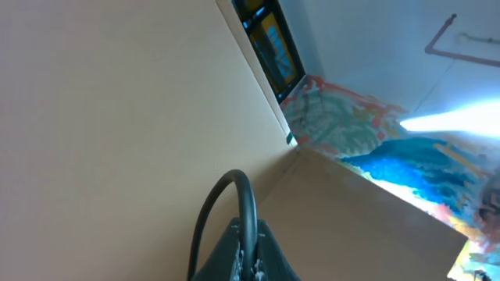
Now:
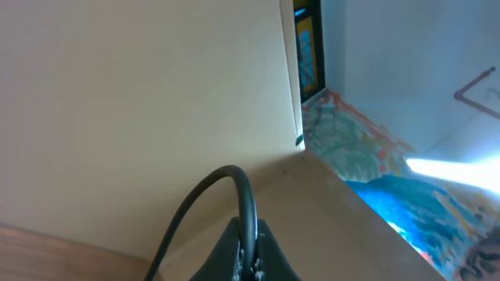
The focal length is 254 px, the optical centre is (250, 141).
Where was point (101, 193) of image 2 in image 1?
[122, 241]
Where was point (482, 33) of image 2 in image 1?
out of view
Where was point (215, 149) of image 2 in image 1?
[213, 171]
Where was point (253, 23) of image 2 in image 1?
[213, 55]
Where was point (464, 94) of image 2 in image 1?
[434, 47]
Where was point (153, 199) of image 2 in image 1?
[170, 232]
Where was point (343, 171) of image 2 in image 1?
[344, 148]
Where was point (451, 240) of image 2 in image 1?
[463, 185]
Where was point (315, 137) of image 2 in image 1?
[308, 124]
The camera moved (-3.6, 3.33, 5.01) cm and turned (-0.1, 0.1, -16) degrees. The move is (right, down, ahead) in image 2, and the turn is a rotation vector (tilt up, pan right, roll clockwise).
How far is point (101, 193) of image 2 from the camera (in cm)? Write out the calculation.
In image 1: (122, 241)
Lens distortion: small
Without the rotation = (122, 241) rotated by (0.1, -0.1, 16) degrees = (99, 201)
Shift in y = 201 - 193 = 8 px, too small to triangulate
Depth by eye ~ 61.1 cm
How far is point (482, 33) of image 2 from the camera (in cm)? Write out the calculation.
In image 1: out of view, so can't triangulate
Depth by eye ~ 146.0 cm
